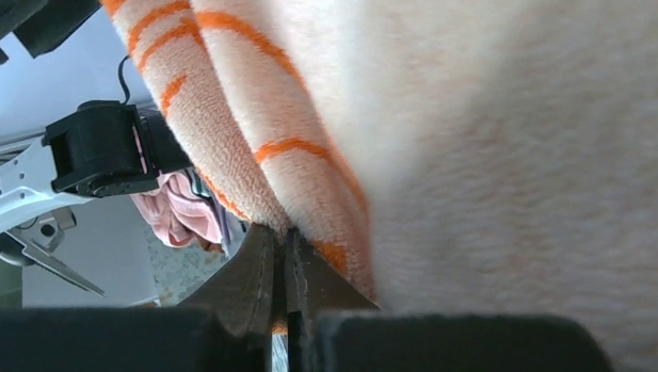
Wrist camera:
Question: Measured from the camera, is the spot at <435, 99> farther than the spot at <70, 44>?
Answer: no

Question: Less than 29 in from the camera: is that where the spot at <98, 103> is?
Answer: yes

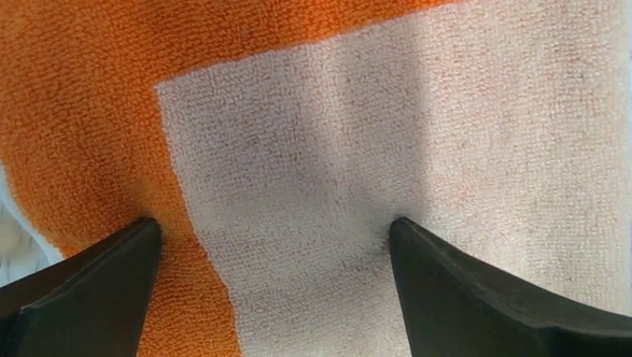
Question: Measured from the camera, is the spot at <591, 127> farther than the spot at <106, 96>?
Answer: yes

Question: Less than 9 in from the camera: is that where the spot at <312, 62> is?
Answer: yes

